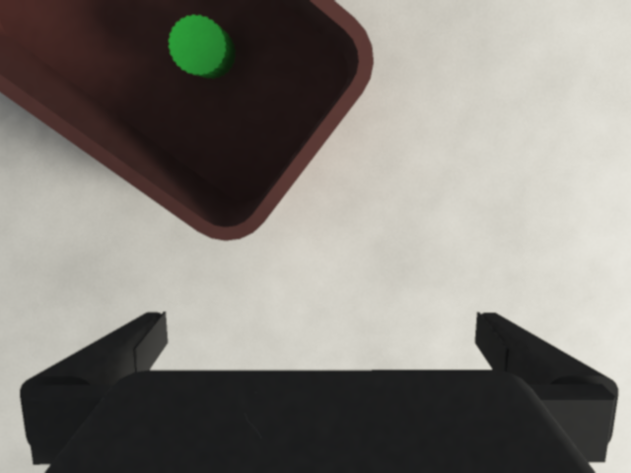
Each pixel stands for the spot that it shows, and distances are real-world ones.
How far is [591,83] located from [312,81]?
0.421 feet

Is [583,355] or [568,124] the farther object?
[583,355]

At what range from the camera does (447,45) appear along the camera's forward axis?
22.8 centimetres

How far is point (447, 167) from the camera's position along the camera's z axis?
0.241 metres

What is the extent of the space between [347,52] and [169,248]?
12.4cm

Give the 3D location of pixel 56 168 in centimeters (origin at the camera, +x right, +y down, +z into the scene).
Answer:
(-12.0, -3.1, 24.0)

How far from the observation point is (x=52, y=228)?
0.811 feet

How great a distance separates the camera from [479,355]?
10.42 inches

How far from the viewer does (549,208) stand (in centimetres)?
24.6

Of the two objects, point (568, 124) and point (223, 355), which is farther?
point (223, 355)

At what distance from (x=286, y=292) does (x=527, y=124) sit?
140 millimetres

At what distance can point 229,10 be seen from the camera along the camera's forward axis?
22.1 centimetres

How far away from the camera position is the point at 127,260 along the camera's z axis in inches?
9.89

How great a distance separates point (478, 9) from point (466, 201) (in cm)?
8.6

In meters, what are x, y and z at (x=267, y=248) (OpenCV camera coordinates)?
(-0.023, 0.006, 0.250)

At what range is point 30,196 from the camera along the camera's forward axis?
24.3cm

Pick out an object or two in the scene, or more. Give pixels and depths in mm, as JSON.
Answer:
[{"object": "bin", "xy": [162, 107], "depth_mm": 231}, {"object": "cap", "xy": [201, 47], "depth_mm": 200}]
